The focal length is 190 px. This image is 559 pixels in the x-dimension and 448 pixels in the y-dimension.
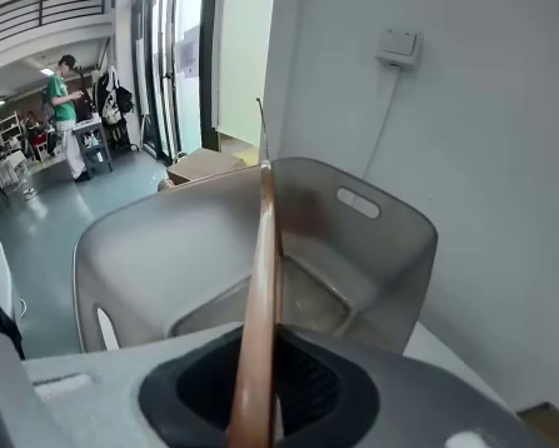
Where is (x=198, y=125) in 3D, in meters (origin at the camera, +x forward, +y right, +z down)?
(1.561, -0.744, -0.925)

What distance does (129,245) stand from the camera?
181 millimetres

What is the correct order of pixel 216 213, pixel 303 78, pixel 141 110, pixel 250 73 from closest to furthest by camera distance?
pixel 216 213
pixel 303 78
pixel 250 73
pixel 141 110

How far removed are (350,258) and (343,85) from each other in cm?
42.2

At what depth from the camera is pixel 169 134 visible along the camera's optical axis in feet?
6.45

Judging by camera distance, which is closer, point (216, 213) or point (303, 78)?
point (216, 213)

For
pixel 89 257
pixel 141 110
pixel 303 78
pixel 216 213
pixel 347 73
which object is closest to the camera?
pixel 89 257

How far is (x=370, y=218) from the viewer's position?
30.6 cm

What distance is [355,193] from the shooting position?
313 millimetres

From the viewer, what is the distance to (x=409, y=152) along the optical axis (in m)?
0.38

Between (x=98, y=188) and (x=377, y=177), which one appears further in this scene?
(x=98, y=188)

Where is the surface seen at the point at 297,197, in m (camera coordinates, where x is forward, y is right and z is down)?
(0.386, 0.036, -0.055)

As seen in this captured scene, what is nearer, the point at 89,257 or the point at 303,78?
the point at 89,257

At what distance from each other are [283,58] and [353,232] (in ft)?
1.74

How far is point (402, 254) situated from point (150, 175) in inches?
109.17

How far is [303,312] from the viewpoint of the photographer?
0.36 metres

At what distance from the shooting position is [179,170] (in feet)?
2.22

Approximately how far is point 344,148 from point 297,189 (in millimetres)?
227

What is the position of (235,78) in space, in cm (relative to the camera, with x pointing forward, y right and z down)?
(106.1, -27.4, -97.1)

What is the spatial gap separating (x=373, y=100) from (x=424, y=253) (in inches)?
14.81

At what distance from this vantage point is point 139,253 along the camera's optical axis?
0.646 ft

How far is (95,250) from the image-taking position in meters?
0.14

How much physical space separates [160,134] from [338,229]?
3.04 meters
